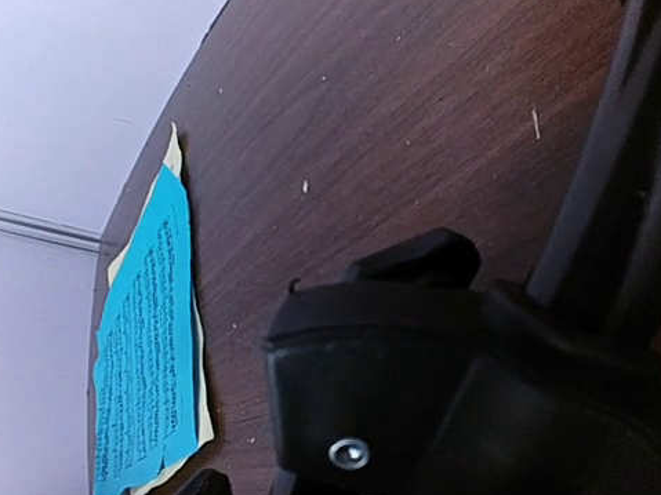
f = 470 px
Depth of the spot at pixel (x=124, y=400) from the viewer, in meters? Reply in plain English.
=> From the lens, the spot at pixel (x=124, y=400) is about 0.387 meters away.
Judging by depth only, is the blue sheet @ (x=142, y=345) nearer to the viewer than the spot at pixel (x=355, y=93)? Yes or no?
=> No
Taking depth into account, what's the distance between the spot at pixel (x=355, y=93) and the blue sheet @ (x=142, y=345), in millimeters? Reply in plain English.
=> The distance of the spot at pixel (x=355, y=93) from the blue sheet @ (x=142, y=345) is about 280 millimeters.
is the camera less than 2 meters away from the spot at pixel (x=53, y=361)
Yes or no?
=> Yes
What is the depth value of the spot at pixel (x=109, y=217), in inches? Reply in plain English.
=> From the lens, the spot at pixel (x=109, y=217) is about 27.2 inches away.
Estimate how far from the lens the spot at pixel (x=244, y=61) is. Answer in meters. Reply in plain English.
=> In this image, the depth of the spot at pixel (x=244, y=61) is roughly 0.308 meters.
